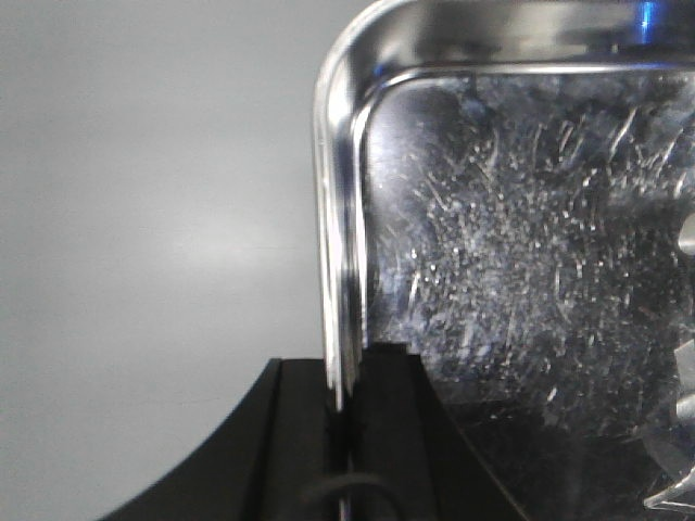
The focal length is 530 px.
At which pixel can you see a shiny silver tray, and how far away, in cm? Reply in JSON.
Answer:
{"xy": [522, 239], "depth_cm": 14.0}

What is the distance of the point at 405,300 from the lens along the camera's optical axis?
0.144 metres

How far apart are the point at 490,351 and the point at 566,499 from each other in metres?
0.043

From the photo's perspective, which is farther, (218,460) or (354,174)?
(354,174)

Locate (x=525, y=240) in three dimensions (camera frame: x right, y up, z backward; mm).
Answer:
(50, -1, -140)

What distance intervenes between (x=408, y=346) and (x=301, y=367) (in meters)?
0.046

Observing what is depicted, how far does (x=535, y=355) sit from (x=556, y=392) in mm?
12

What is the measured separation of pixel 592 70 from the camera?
14.8 centimetres

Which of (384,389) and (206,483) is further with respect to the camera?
(384,389)

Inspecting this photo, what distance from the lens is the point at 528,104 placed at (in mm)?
147

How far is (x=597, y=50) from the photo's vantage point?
0.148m

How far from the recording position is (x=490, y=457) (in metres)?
0.147

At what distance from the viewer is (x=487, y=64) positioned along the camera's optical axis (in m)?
0.149

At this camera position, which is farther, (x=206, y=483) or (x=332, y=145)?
(x=332, y=145)

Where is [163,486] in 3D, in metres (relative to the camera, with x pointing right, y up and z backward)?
(-0.022, -0.032, -0.069)

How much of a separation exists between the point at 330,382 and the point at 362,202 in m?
0.060

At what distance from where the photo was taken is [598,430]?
0.467 feet

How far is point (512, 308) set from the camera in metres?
0.139
